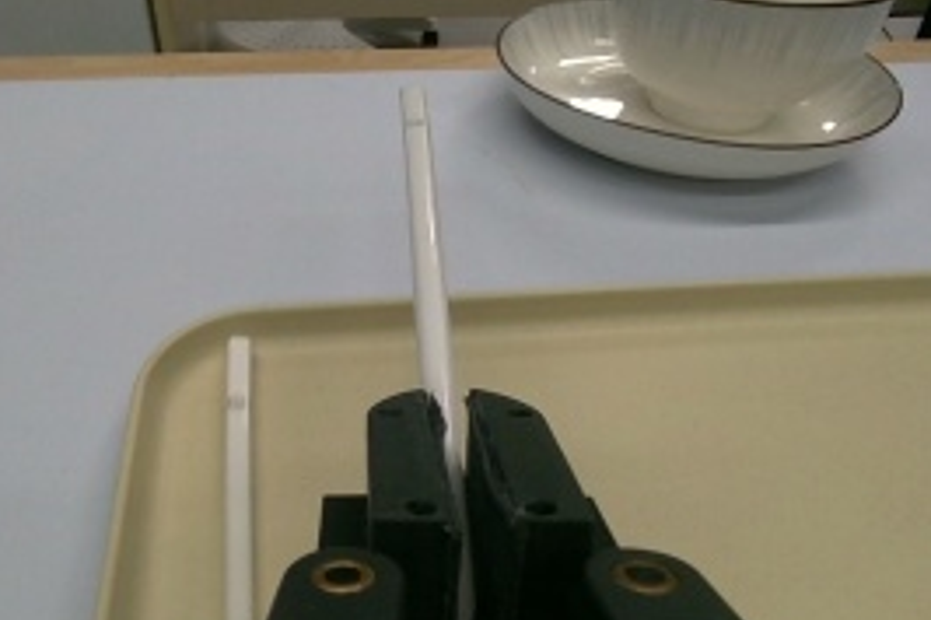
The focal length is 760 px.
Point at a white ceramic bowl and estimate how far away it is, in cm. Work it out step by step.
Pixel: (729, 54)
Endpoints: (628, 63), (855, 63)
Span in the image = 855 − 628 = 227 px
Actual span ≈ 8.9 cm
Distance from the camera = focal length × actual span / span in the image = 760 × 8.9 / 227 = 29.8 cm
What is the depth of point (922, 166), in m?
0.344
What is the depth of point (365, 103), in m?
0.382
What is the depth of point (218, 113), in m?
0.371
